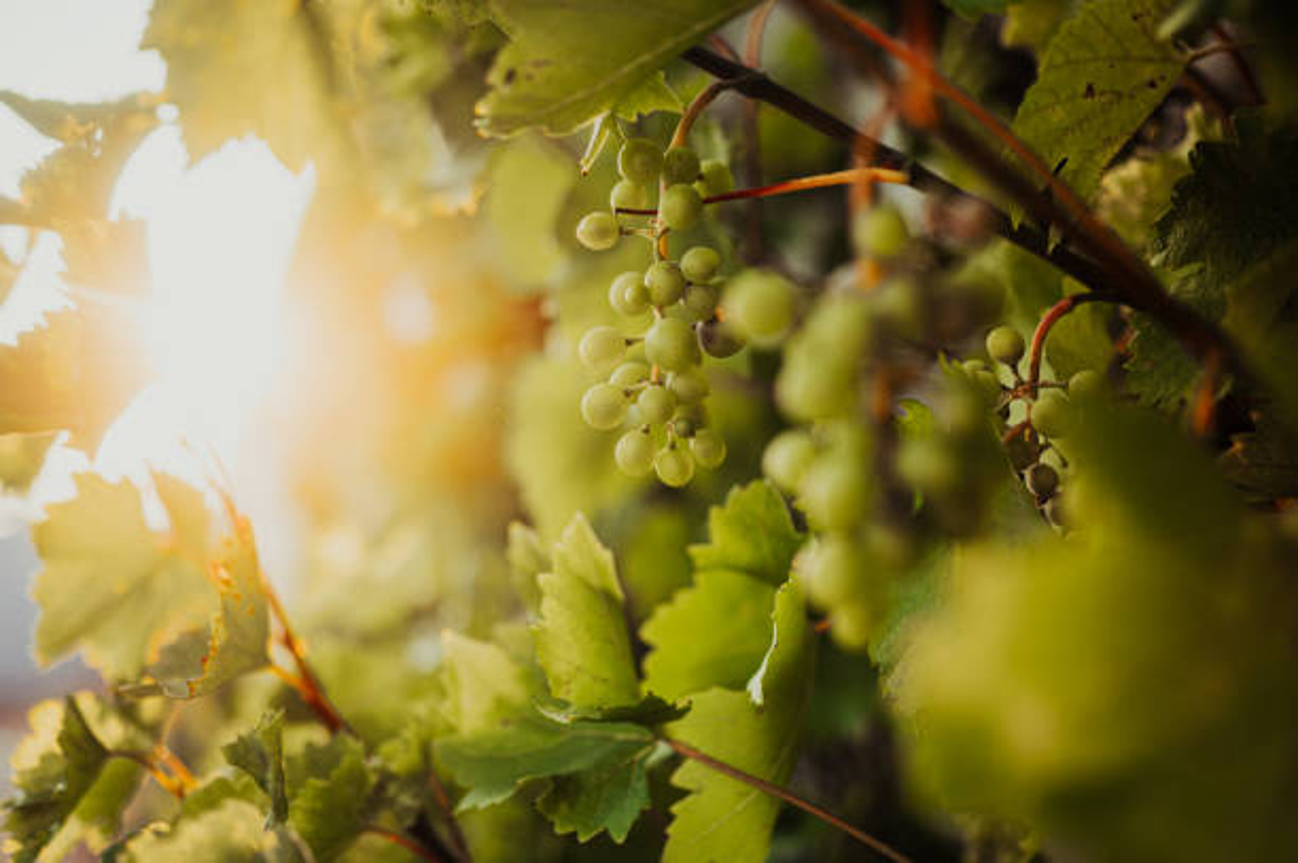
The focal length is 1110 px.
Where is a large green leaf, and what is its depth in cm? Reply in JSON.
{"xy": [584, 624], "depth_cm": 38.9}
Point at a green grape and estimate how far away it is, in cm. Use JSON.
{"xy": [834, 492], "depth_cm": 21.9}
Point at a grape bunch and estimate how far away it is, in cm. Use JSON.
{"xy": [675, 329], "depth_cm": 29.8}
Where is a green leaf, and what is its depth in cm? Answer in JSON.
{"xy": [535, 753], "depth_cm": 36.9}
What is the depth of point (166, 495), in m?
0.458
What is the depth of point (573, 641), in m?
0.385
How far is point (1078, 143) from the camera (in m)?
0.342
